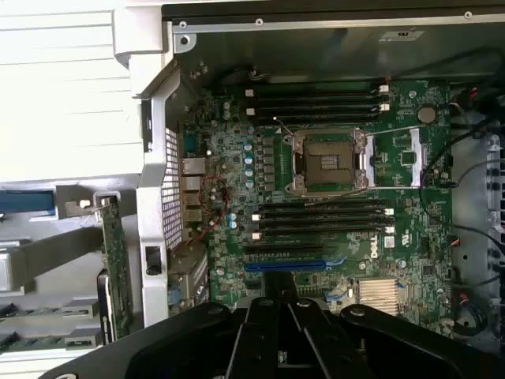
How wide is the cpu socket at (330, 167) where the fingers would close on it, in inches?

approximately 3.3 in

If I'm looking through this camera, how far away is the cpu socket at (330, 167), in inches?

approximately 14.0 in

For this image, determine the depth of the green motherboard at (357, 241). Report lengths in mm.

approximately 363 mm

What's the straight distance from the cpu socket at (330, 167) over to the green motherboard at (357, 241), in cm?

approximately 9.2 cm

